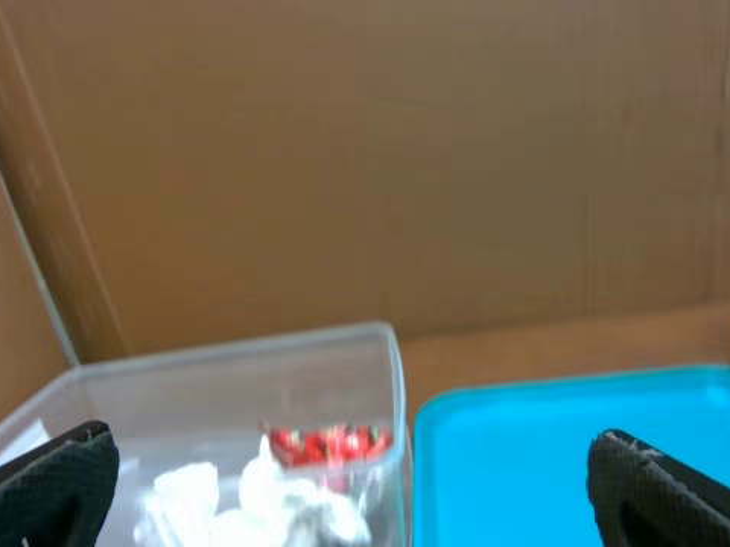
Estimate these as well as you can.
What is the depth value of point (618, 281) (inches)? 23.7 in
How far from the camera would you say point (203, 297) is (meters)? 0.687 m
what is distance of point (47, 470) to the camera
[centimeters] 7.3 cm
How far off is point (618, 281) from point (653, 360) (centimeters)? 12.8 cm
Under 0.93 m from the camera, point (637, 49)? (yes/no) Yes
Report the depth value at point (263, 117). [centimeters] 58.3 cm
